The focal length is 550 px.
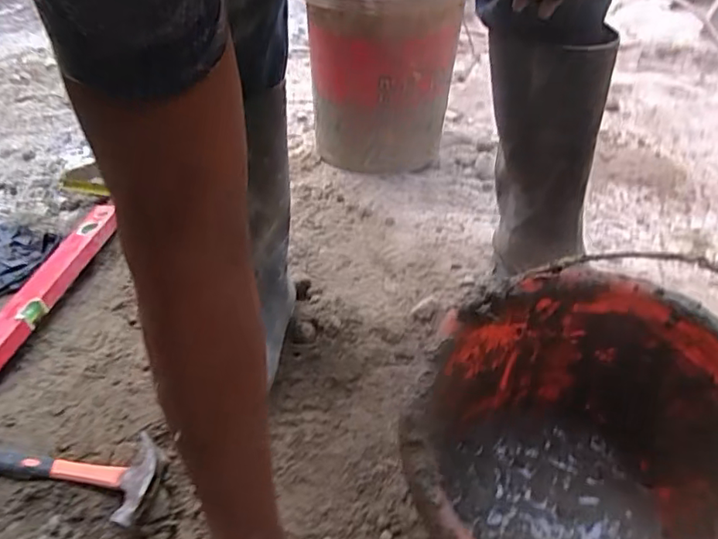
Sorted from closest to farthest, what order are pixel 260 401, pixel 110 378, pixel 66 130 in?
pixel 260 401, pixel 110 378, pixel 66 130

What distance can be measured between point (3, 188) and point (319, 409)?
100.4 centimetres

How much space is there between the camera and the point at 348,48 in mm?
974

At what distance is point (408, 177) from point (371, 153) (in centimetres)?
8.8

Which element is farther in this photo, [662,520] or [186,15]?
[662,520]

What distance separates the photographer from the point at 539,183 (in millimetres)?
697

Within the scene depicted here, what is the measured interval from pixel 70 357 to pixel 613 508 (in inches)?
28.47

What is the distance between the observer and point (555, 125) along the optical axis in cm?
66.5

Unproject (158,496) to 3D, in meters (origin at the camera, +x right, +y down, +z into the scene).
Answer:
(-0.218, 0.246, 0.566)

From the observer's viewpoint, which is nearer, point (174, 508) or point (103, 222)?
point (174, 508)

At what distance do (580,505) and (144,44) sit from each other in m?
0.515

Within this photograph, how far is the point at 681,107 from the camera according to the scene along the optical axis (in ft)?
4.468

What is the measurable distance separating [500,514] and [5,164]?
4.491ft

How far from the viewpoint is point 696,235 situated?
0.957 meters

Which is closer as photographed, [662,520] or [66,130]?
[662,520]

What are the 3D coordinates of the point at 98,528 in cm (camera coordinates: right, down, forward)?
(-27.6, 27.4, 54.4)

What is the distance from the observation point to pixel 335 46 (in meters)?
1.002

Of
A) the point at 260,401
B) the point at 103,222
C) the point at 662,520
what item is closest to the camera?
the point at 260,401

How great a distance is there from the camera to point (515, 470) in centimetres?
54.2

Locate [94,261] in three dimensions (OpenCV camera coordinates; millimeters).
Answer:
(-483, -14, 959)

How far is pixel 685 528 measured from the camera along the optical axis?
0.481 meters

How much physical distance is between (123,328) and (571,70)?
0.700 meters

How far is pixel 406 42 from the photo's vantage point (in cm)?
98.6
